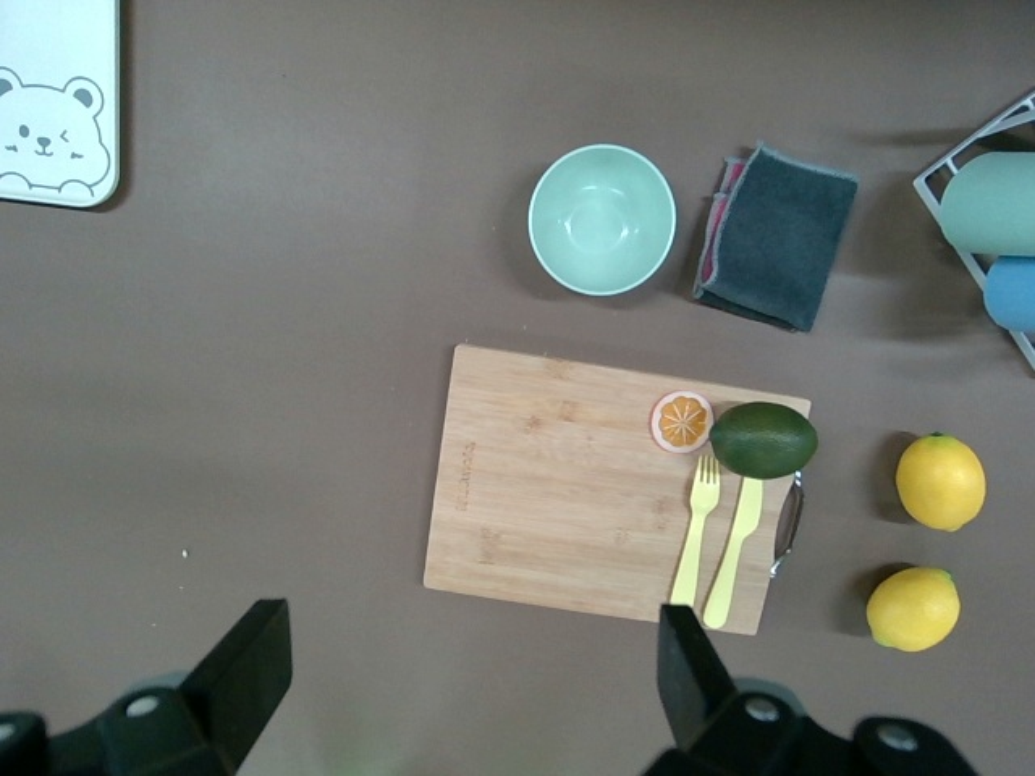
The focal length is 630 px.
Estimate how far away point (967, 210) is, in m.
0.480
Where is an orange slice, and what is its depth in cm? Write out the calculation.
Location: (681, 419)
Edges: (650, 422), (712, 422)
Span in pixels = 712 − 650 = 62 px
True span ≈ 5.6 cm
Depth = focal length × true span / span in pixels = 630 × 5.6 / 62 = 56.9 cm
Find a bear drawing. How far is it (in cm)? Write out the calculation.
Location: (52, 146)
Edges: (55, 88), (55, 188)
Span in pixels = 188 − 88 = 100 px
True span ≈ 8.6 cm
Depth = focal length × true span / span in pixels = 630 × 8.6 / 100 = 54.2 cm
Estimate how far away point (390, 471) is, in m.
0.601
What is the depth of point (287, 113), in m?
0.552
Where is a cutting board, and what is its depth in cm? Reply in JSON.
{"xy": [558, 510], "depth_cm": 59.0}
